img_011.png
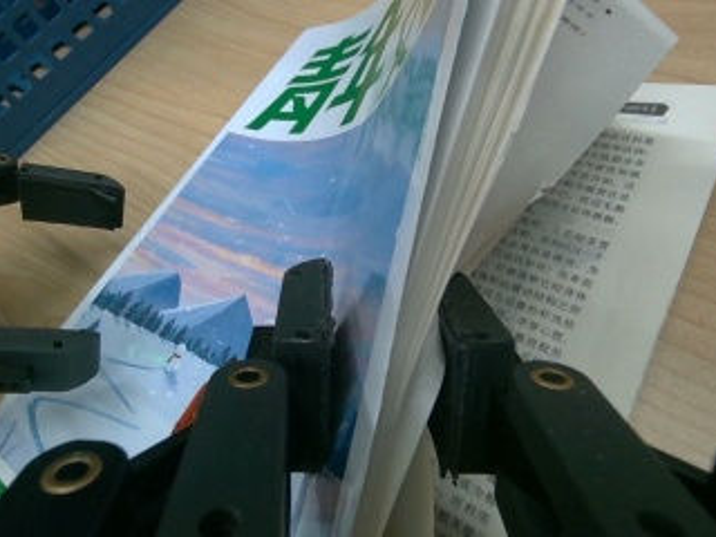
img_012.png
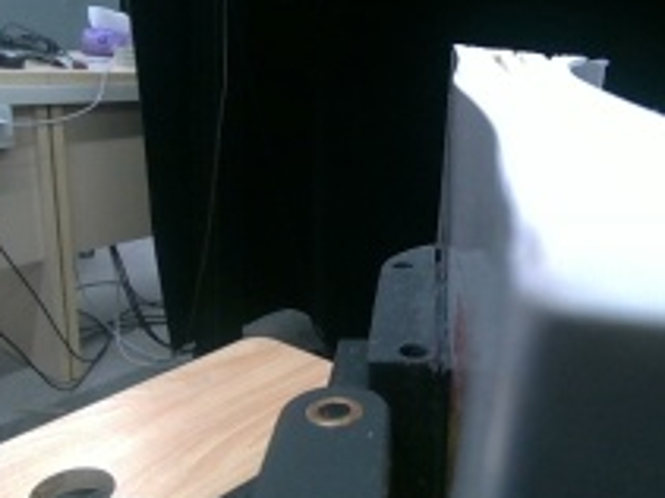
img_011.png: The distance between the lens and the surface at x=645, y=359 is 6 inches.
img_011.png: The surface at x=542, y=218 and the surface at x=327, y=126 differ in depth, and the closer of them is the surface at x=542, y=218.
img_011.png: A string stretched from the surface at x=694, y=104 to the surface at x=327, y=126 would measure 6 inches.
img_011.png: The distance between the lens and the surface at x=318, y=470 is 3 inches.
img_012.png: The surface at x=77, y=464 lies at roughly 19 inches from the camera.
